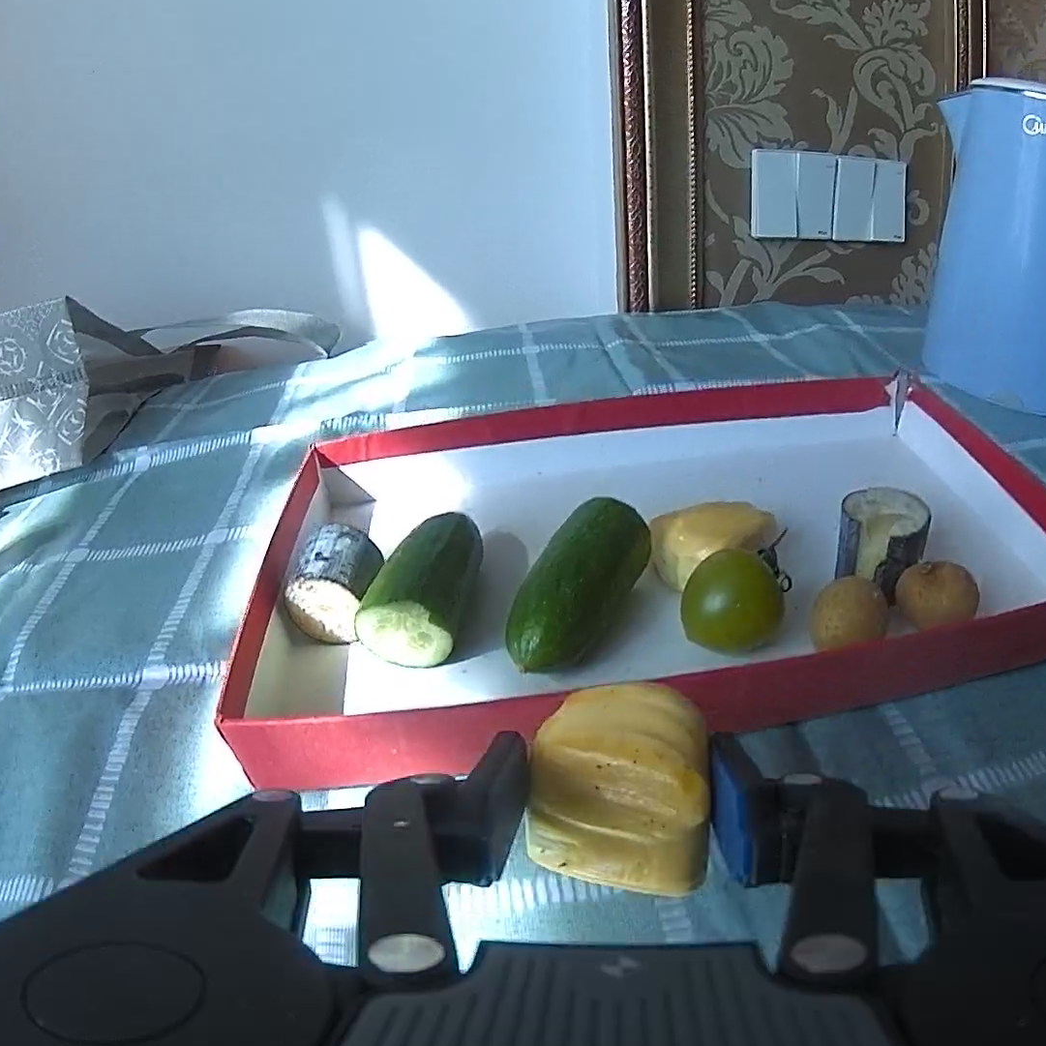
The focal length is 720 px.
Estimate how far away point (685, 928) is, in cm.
16.8
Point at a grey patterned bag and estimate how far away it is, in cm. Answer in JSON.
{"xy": [14, 396], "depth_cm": 36.0}
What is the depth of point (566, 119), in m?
0.59
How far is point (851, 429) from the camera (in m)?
0.37
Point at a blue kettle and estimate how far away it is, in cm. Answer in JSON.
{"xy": [1031, 321], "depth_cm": 40.8}
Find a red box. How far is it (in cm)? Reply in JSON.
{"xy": [1004, 527], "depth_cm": 29.6}
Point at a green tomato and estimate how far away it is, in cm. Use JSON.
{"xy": [730, 601], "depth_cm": 22.9}
